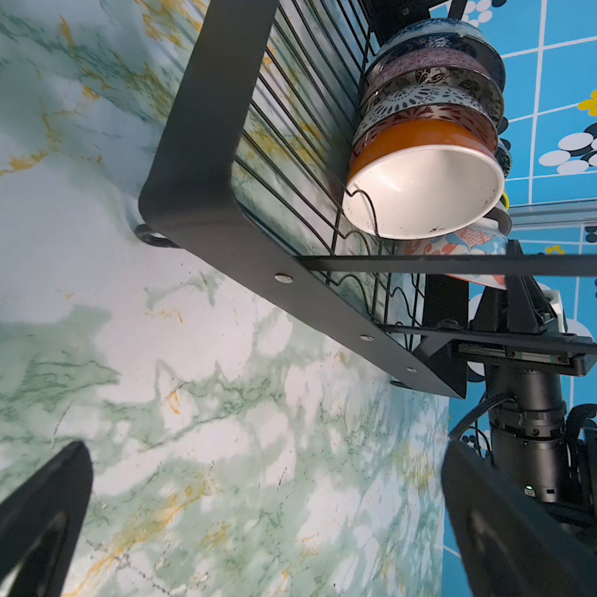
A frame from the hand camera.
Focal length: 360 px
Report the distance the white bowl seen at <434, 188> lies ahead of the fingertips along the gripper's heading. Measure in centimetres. 24.5 cm
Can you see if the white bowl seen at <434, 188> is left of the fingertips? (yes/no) No
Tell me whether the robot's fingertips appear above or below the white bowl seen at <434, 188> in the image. Below
